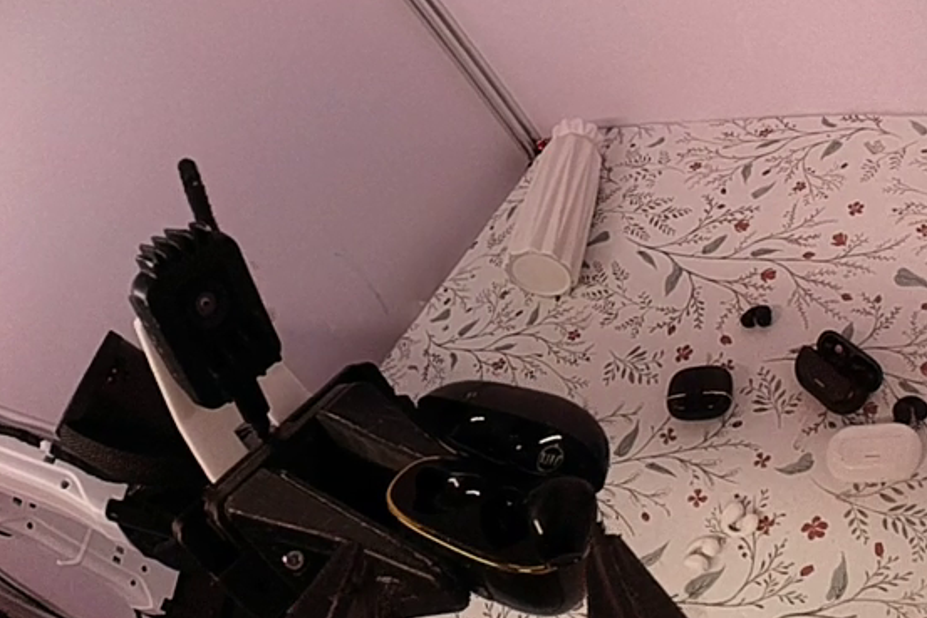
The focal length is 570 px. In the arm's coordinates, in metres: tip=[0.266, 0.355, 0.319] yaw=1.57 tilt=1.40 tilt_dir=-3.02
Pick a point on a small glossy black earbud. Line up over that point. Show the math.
Small glossy black earbud: pixel (912, 409)
Going straight down, the gripper lands at: (543, 594)
Offset right in the image ≈ 0.146 m
Offset up in the image ≈ 0.137 m
Image right, in the arm's axes = (cos(yaw), sin(yaw)) = (cos(1.57), sin(1.57)) = (0.001, 1.000)
Image up, in the arm's axes = (-sin(yaw), cos(yaw)) = (-1.000, 0.001)
Move = offset right × image right + offset up × image up = 0.146 × (0.001, 1.000) + 0.137 × (-1.000, 0.001) = (-0.137, 0.146) m
New position = tip + move = (0.266, 0.355) + (-0.137, 0.146) = (0.129, 0.501) m
Length of the move = √((-0.137)² + 0.146²) = 0.200 m
Lined up before the move (within 0.02 m)? 0.200 ≥ 0.02, so no
